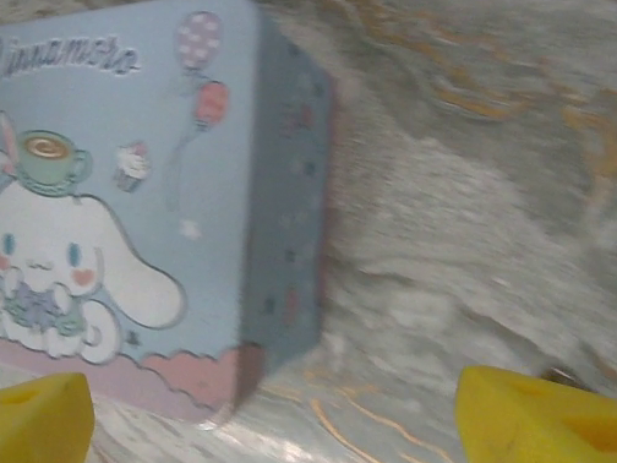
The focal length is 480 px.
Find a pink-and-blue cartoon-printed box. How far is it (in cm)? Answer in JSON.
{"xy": [118, 163], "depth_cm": 15.4}
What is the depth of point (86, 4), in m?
0.266
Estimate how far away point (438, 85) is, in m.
0.183
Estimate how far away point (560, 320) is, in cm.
16.4
